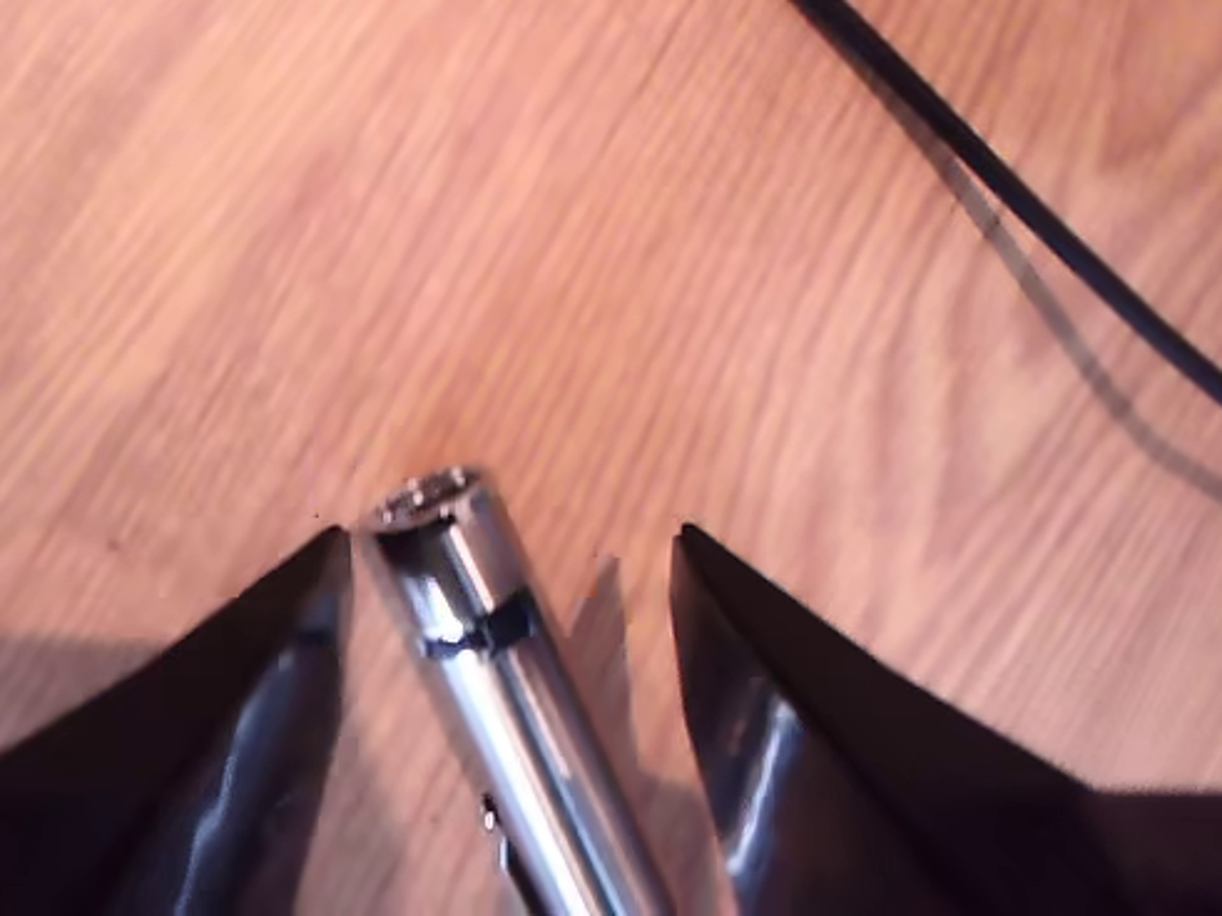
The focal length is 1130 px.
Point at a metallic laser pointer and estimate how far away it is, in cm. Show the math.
Position in the image: (441, 541)
Edge pixels: (454, 733), (571, 684)
Size in pixels = √((571 - 454)² + (733 - 684)²) = 127 px
Physical size ≈ 1.6 cm
Depth = focal length · physical size / size in pixels = 1130 · 1.6 / 127 = 14.2 cm
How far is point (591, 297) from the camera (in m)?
0.156
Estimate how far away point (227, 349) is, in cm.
13.8
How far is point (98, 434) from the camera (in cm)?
13.2
